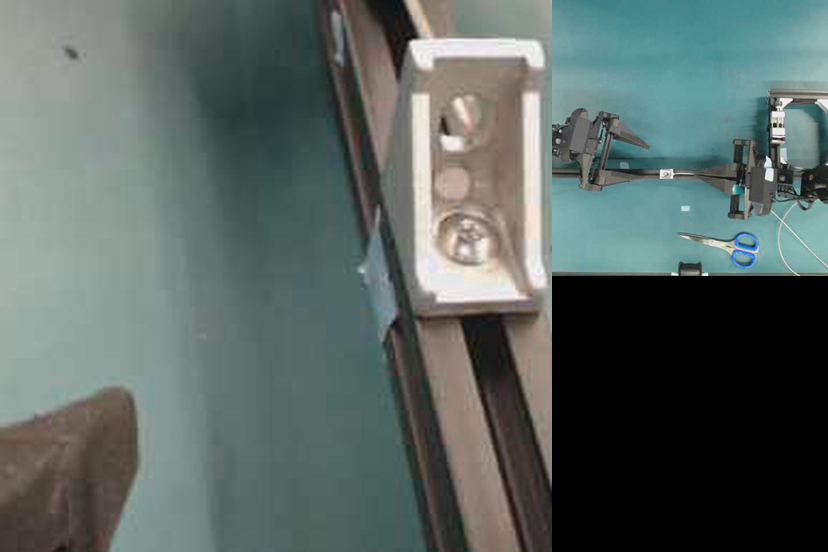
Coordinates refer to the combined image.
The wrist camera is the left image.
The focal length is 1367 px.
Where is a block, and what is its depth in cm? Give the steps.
Position in the image: (473, 172)
Edge pixels: (461, 39), (466, 311)
Span in the image = sqrt((466 - 461)**2 + (311 - 39)**2) = 272 px
True span ~ 3.7 cm
Depth = focal length * true span / span in the image = 1367 * 3.7 / 272 = 18.6 cm
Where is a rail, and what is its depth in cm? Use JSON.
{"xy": [533, 548], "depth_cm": 17.3}
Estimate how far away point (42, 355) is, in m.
0.23
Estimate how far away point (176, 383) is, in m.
0.23
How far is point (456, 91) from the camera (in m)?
0.19
